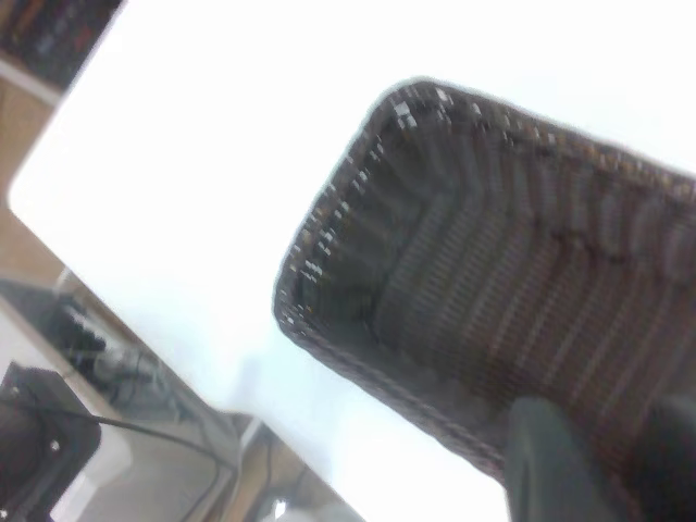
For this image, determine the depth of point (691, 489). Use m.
0.109 m

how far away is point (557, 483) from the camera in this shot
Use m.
0.094 m

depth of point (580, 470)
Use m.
0.098 m

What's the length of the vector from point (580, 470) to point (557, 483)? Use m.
0.006 m

